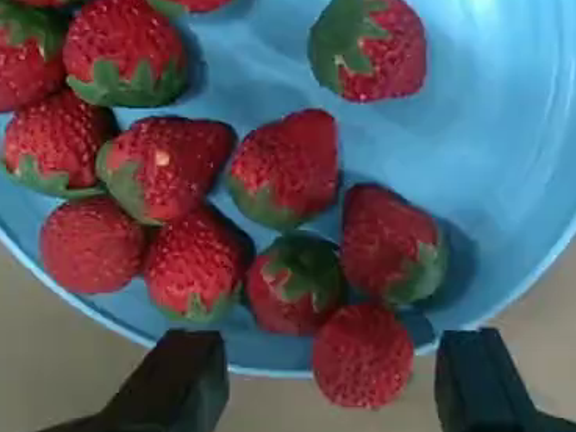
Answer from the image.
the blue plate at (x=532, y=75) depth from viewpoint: 7 inches
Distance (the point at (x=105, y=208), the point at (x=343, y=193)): 3 inches
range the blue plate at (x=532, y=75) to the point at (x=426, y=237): 2 inches
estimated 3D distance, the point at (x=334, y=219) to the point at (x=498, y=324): 3 inches
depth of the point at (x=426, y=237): 7 inches
